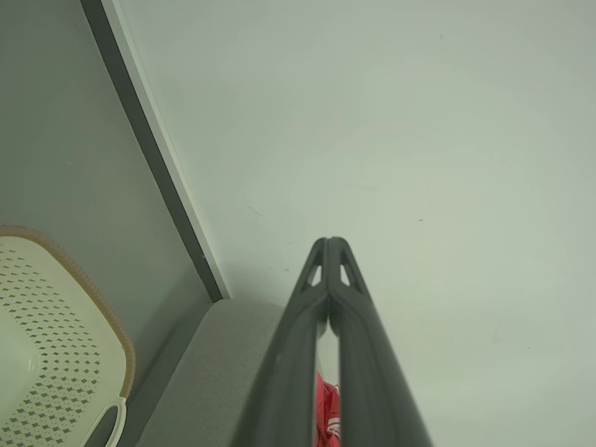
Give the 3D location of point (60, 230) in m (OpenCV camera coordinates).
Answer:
(-0.392, 0.011, 0.520)

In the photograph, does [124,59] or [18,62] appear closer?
[18,62]

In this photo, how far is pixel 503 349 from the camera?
754mm

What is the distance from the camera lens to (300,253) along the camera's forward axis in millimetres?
738

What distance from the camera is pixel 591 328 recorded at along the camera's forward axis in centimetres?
66.8

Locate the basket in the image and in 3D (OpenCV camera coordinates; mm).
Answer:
(20, 347), at (-380, 170, 419)

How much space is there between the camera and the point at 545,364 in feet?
2.478

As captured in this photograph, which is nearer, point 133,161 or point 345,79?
point 345,79

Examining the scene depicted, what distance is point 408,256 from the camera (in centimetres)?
69.1

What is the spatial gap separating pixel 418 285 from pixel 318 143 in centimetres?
41.8

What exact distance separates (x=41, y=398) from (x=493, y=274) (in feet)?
2.812

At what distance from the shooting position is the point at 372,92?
1.751 ft

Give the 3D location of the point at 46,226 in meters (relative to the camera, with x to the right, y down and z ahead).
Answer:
(-0.397, 0.005, 0.497)

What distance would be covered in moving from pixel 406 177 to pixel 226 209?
40.1 centimetres

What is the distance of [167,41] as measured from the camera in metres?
0.539

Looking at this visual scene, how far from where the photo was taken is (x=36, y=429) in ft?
1.322

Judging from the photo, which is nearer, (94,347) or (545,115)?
(94,347)

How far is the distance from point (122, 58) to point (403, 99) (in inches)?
20.08
